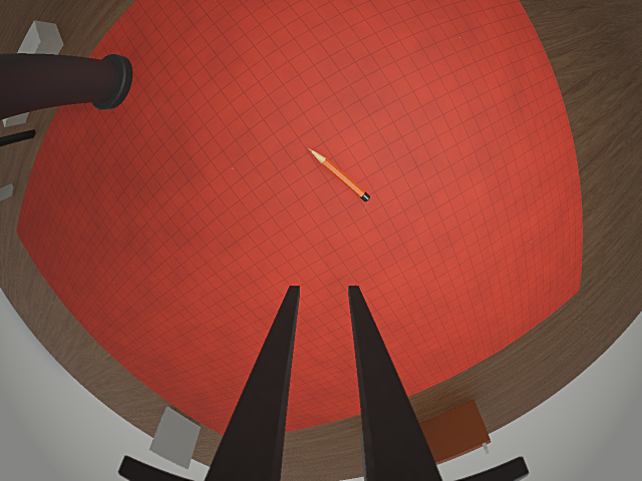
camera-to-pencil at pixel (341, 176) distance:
31.8cm
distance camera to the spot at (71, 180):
31.5cm
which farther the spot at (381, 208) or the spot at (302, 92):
the spot at (381, 208)
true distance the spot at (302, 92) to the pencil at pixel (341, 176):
11.9cm
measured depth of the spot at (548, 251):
37.6cm
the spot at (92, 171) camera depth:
31.2cm
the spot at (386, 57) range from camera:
26.0cm
